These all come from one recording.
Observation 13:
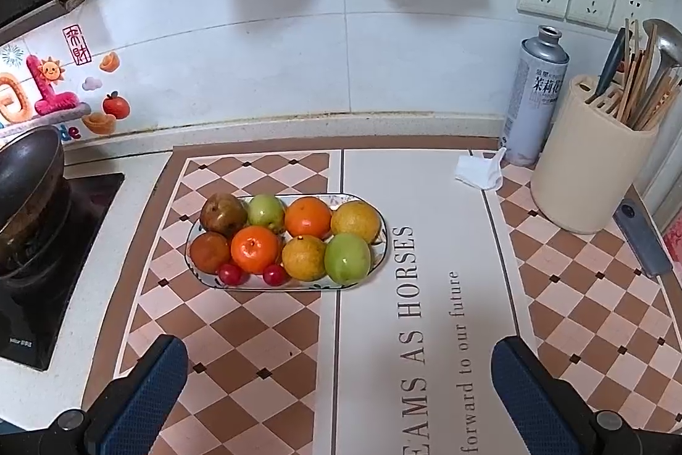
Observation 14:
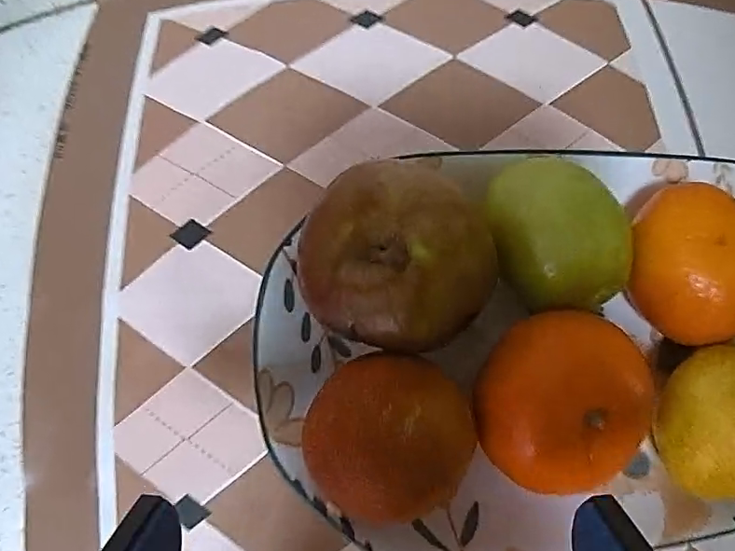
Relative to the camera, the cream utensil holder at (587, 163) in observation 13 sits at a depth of 17.0in.
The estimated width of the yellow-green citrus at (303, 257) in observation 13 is 2.0in.
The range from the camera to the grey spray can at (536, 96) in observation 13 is 19.8in.
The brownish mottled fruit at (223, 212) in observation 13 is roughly 2.6in across.
